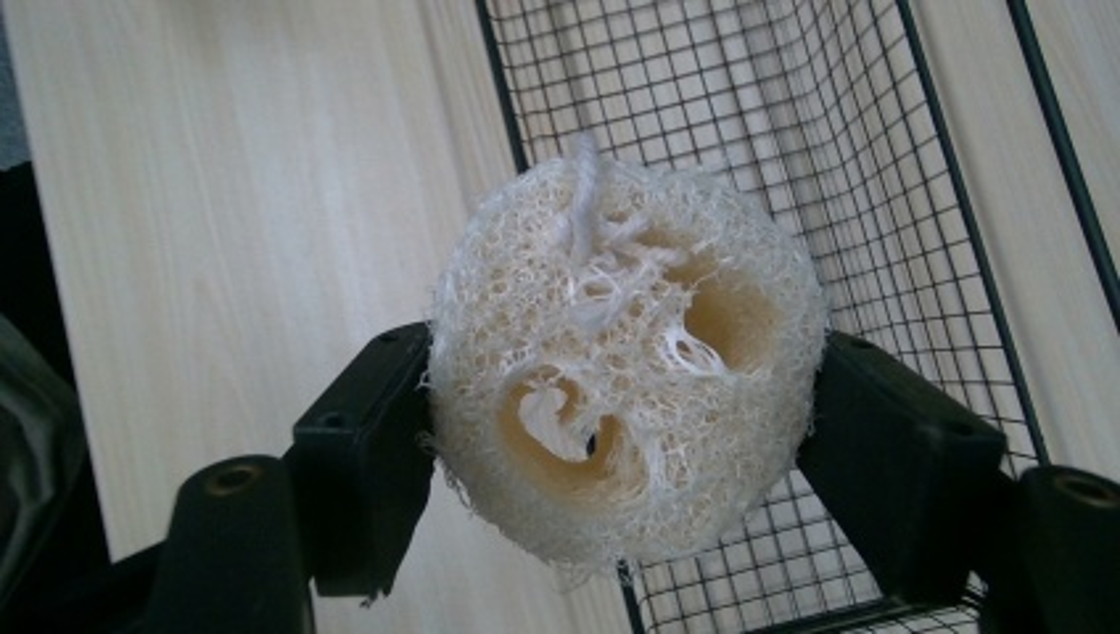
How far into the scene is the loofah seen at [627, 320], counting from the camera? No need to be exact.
~3 inches
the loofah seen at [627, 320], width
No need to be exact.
~2 inches
